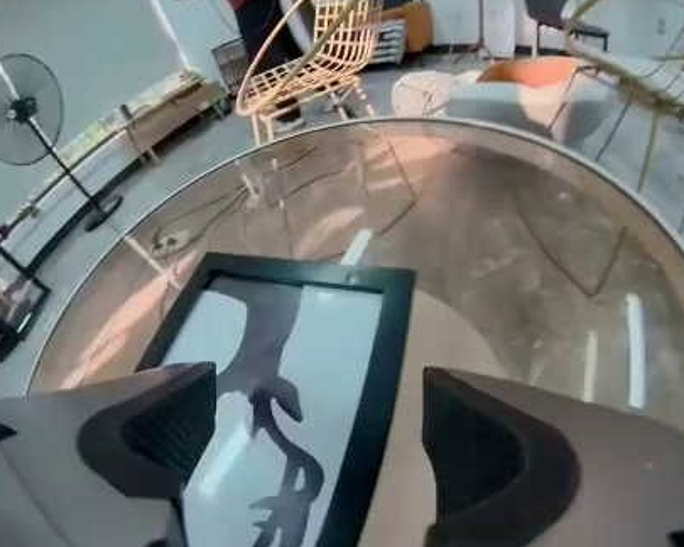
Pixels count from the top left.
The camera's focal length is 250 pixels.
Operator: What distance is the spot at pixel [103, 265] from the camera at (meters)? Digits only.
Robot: 0.248
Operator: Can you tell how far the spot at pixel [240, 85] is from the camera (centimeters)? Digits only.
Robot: 245.4
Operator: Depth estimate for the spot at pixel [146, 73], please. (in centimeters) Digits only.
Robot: 174.6
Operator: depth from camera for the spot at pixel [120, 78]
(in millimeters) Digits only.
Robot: 1555
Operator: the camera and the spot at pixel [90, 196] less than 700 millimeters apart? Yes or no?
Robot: No
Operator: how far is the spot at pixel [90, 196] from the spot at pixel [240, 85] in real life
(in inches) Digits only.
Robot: 84.6
